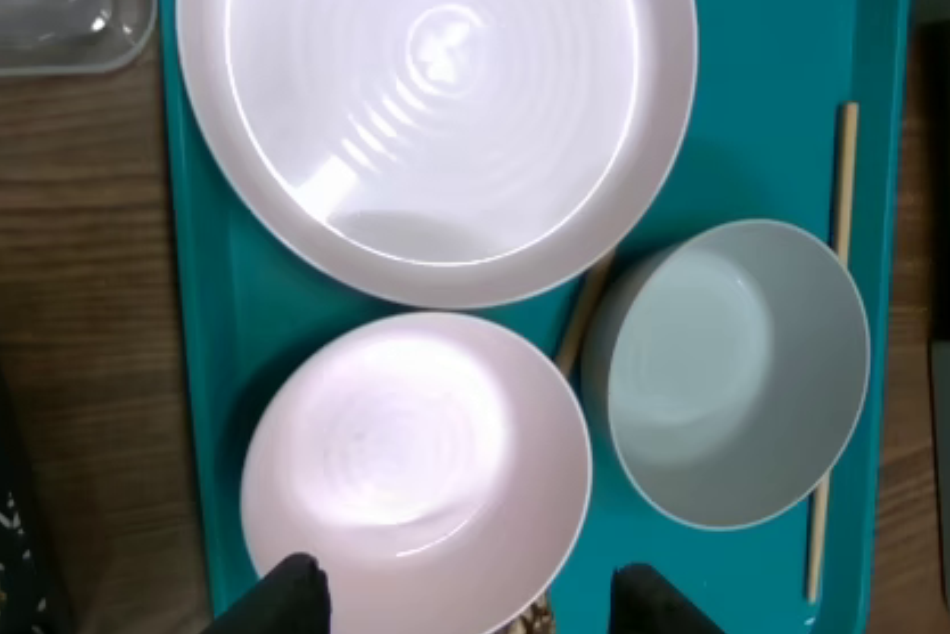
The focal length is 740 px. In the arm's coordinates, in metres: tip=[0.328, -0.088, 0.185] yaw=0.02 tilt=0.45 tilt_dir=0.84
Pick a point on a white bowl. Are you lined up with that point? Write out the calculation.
White bowl: at (440, 64)
Spot straight below the gripper: (317, 369)
Gap right in the image ~ 0.049 m
Gap up in the image ~ 0.106 m
Image right, in the arm's axes = (cos(yaw), sin(yaw)) = (cos(0.02), sin(0.02)) = (1.000, 0.020)
Image up, in the arm's axes = (-sin(yaw), cos(yaw)) = (-0.020, 1.000)
Move = gap right * image right + gap up * image up = 0.049 * (1.000, 0.020) + 0.106 * (-0.020, 1.000) = (0.047, 0.107) m
Target = tip + move = (0.328, -0.088) + (0.047, 0.107) = (0.375, 0.019) m
Length of the move = sqrt(0.047**2 + 0.107**2) = 0.117 m
Lined up (within 0.02 m)? 0.117 >= 0.02, so no
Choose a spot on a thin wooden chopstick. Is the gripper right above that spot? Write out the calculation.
Thin wooden chopstick: at (850, 108)
Spot straight below the gripper: (317, 369)
Gap right in the image ~ 0.238 m
Gap up in the image ~ 0.102 m
Image right, in the arm's axes = (cos(yaw), sin(yaw)) = (cos(0.02), sin(0.02)) = (1.000, 0.020)
Image up, in the arm's axes = (-sin(yaw), cos(yaw)) = (-0.020, 1.000)
Move = gap right * image right + gap up * image up = 0.238 * (1.000, 0.020) + 0.102 * (-0.020, 1.000) = (0.236, 0.107) m
Target = tip + move = (0.328, -0.088) + (0.236, 0.107) = (0.564, 0.019) m
Length of the move = sqrt(0.236**2 + 0.107**2) = 0.259 m
Lined up (within 0.02 m)? 0.259 >= 0.02, so no
